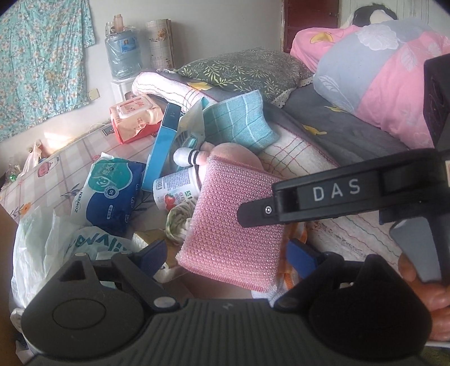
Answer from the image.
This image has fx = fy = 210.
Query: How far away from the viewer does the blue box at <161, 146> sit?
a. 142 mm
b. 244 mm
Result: b. 244 mm
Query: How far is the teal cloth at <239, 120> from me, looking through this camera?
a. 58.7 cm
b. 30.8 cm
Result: b. 30.8 cm
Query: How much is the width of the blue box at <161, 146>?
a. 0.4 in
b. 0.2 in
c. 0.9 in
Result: c. 0.9 in
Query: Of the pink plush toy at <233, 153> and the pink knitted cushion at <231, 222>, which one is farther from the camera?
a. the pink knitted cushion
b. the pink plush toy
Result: b. the pink plush toy
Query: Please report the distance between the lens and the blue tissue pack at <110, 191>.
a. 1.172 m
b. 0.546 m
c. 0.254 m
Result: c. 0.254 m
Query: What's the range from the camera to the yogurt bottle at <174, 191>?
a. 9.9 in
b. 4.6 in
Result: a. 9.9 in
